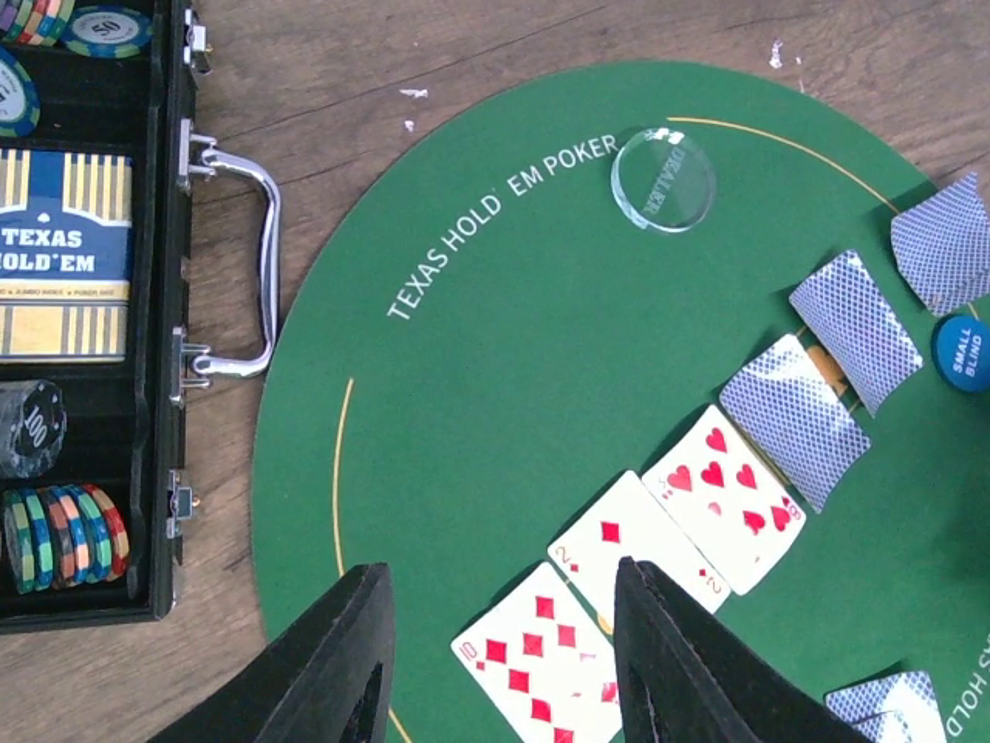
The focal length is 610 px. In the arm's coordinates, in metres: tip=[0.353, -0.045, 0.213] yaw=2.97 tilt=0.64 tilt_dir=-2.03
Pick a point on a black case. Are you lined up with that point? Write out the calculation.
Black case: at (112, 107)
Spot straight below the gripper: (417, 522)
Offset right in the image ~ -0.146 m
Offset up in the image ~ 0.191 m
Image right, in the arm's axes = (cos(yaw), sin(yaw)) = (cos(2.97), sin(2.97)) = (-0.985, 0.171)
Image up, in the arm's axes = (-sin(yaw), cos(yaw)) = (-0.171, -0.985)
Move = offset right * image right + offset up * image up = -0.146 * (-0.985, 0.171) + 0.191 * (-0.171, -0.985) = (0.111, -0.213) m
Goal = tip + move = (0.353, -0.045) + (0.111, -0.213) = (0.464, -0.258) m
Length of the move = sqrt(0.111**2 + (-0.213)**2) = 0.240 m
Lined up (within 0.02 m)? 0.240 >= 0.02, so no
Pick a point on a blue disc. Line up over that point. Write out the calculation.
Blue disc: at (964, 336)
Spot straight below the gripper: (417, 522)
Offset right in the image ~ 0.339 m
Offset up in the image ~ 0.104 m
Image right, in the arm's axes = (cos(yaw), sin(yaw)) = (cos(2.97), sin(2.97)) = (-0.985, 0.171)
Image up, in the arm's axes = (-sin(yaw), cos(yaw)) = (-0.171, -0.985)
Move = offset right * image right + offset up * image up = 0.339 * (-0.985, 0.171) + 0.104 * (-0.171, -0.985) = (-0.352, -0.044) m
Goal = tip + move = (0.353, -0.045) + (-0.352, -0.044) = (0.001, -0.089) m
Length of the move = sqrt((-0.352)**2 + (-0.044)**2) = 0.355 m
Lined up to begin with (within 0.02 m)? 0.355 >= 0.02, so no
